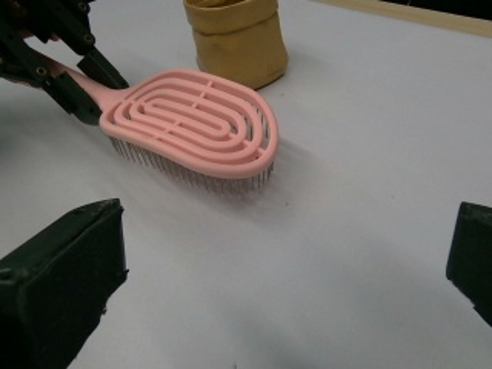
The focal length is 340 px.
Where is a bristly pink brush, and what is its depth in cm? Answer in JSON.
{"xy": [188, 123], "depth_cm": 20.3}
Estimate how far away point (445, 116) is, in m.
0.254
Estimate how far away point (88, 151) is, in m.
0.278
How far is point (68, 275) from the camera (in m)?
0.064
